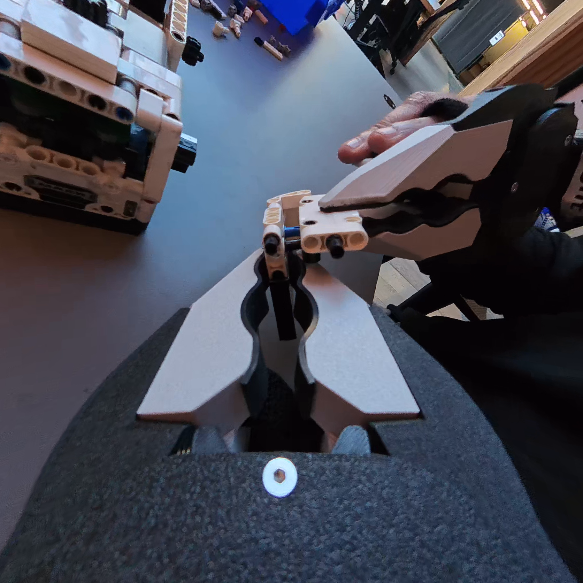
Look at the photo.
Estimate the distance between the camera and point <83, 330>. Use metres. Round it. 0.12 metres
Estimate the distance between the camera and point <488, 405>. Use metres. Round it. 0.26 metres
Estimate the distance between the camera and point <173, 16>. Use metres. Round it. 0.13 metres
Estimate the distance between the camera and point <471, 172>. Use metres. Round it. 0.14 metres
Estimate the distance between the camera and point <329, 106>. Use metres. Round it. 0.35 metres
Estimate the distance between the camera and point <169, 371>. Use metres. Round it. 0.07 metres
